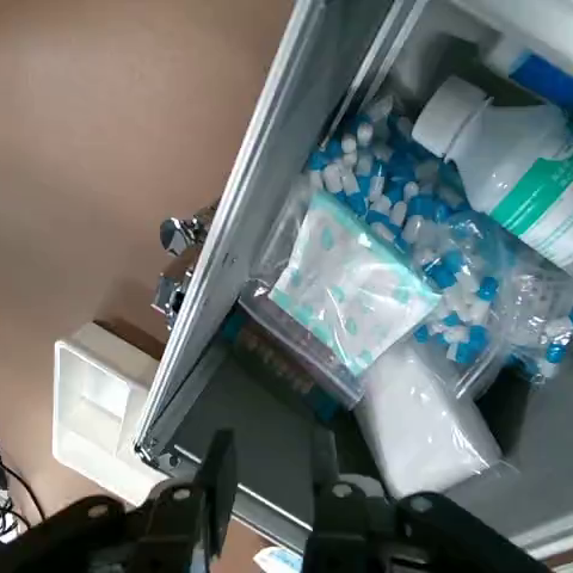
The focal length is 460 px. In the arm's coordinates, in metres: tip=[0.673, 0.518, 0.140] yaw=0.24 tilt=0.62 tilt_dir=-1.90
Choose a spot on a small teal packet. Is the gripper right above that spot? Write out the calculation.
Small teal packet: pixel (351, 281)
Going straight down, the gripper lands at: (339, 316)
Gap right in the picture ≈ 0.004 m
Gap up in the picture ≈ 0.020 m
Picture right, in the arm's axes = (cos(yaw), sin(yaw)) = (cos(0.24), sin(0.24)) = (0.971, 0.238)
Picture up, in the arm's axes = (-sin(yaw), cos(yaw)) = (-0.238, 0.971)
Move = gap right × picture right + gap up × picture up = 0.004 × (0.971, 0.238) + 0.020 × (-0.238, 0.971) = (-0.001, 0.020) m
Target = tip + move = (0.673, 0.518) + (-0.001, 0.020) = (0.672, 0.538) m
Distance to move = √((-0.001)² + 0.020²) = 0.02002 m
Lined up (within 0.02 m)? 0.02002 ≥ 0.02, so no
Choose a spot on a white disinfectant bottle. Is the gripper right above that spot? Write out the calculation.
White disinfectant bottle: pixel (537, 179)
Going straight down, the gripper lands at: (339, 316)
Gap right in the picture ≈ 0.066 m
Gap up in the picture ≈ 0.071 m
Picture right, in the arm's axes = (cos(yaw), sin(yaw)) = (cos(0.24), sin(0.24)) = (0.971, 0.238)
Picture up, in the arm's axes = (-sin(yaw), cos(yaw)) = (-0.238, 0.971)
Move = gap right × picture right + gap up × picture up = 0.066 × (0.971, 0.238) + 0.071 × (-0.238, 0.971) = (0.047, 0.085) m
Target = tip + move = (0.673, 0.518) + (0.047, 0.085) = (0.720, 0.603) m
Distance to move = √(0.047² + 0.085²) = 0.097 m
Lined up (within 0.02 m)? 0.097 ≥ 0.02, so no
